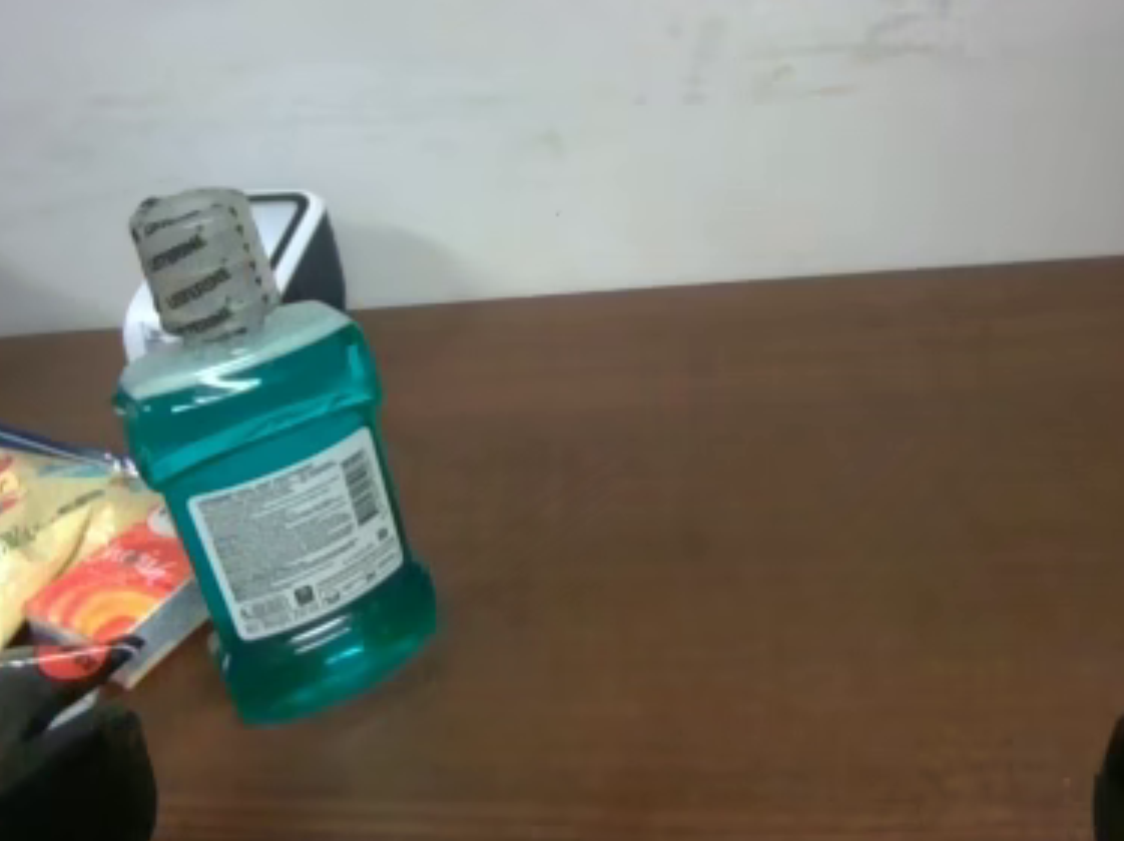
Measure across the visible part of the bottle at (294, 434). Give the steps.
Physical size: about 6.8 cm
Opposite edges: (148, 483), (376, 407)
Size in the image = sqrt((376 - 148)^2 + (483 - 407)^2) = 240 px
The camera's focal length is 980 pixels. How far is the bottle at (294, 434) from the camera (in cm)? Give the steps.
Distance = focal length * physical size / size in the image = 980 * 6.8 / 240 = 27.8 cm
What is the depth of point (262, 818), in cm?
30.0
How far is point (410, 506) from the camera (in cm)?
44.2
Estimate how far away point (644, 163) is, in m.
0.59
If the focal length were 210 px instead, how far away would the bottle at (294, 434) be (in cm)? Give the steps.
Distance = focal length * physical size / size in the image = 210 * 6.8 / 240 = 6.0 cm
